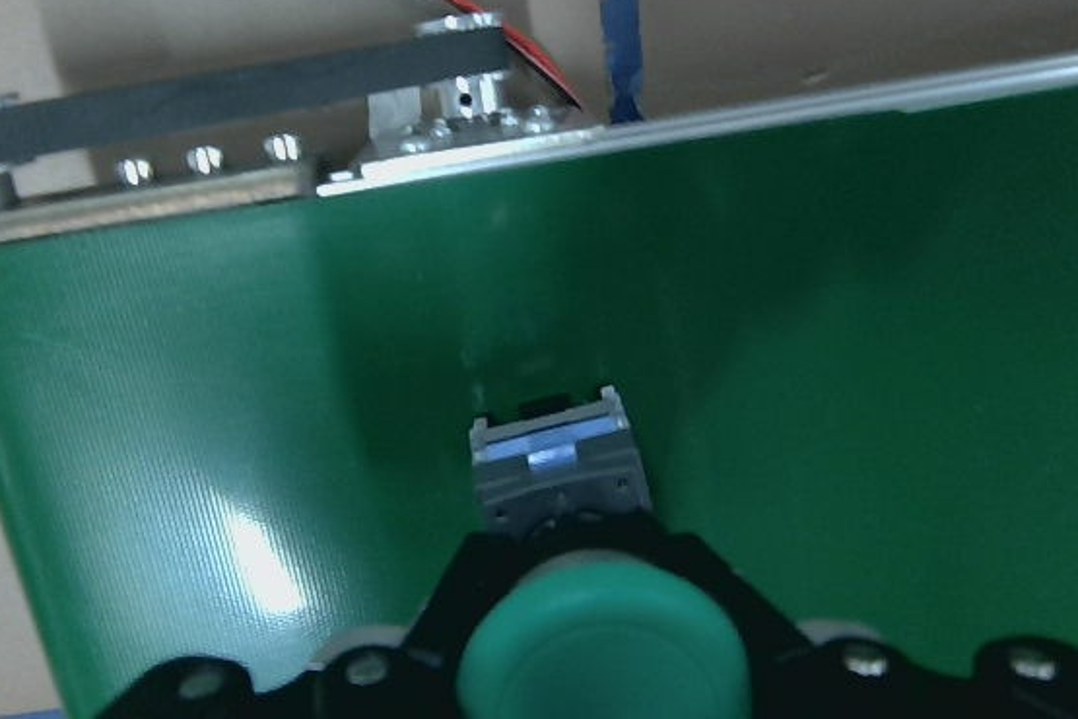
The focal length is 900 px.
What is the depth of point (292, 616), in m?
0.186
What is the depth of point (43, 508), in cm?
17.8
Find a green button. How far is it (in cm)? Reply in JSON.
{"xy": [605, 640], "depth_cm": 11.9}
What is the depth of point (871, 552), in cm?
19.1
